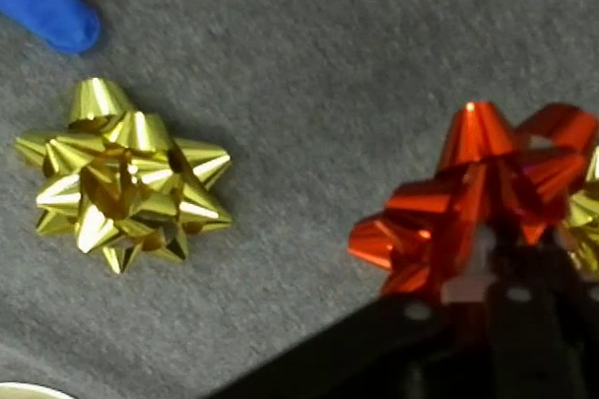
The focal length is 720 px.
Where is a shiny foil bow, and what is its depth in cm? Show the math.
Pixel: (468, 193)
Opposite edges: (439, 161), (532, 244)
Size in pixels = sqrt((532 - 439)^2 + (244 - 161)^2) = 125 px
True size ≈ 2.9 cm
Depth = focal length * true size / size in pixels = 720 * 2.9 / 125 = 16.7 cm
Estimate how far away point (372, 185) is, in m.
0.269
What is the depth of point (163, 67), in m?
0.242
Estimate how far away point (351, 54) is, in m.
0.242
